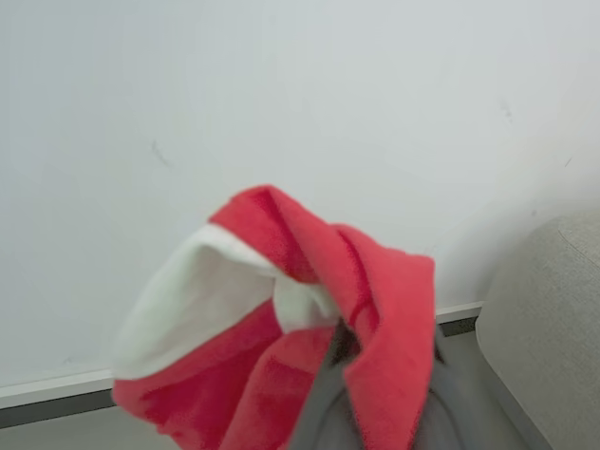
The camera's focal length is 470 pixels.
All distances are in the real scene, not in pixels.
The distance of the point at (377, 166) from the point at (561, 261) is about 0.26 m.
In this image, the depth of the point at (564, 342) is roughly 0.50 m.
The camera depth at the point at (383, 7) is 0.50 m.
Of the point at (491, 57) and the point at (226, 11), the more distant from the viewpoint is the point at (491, 57).
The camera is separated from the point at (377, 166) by 0.60 m.
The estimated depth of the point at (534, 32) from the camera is 0.56 m.
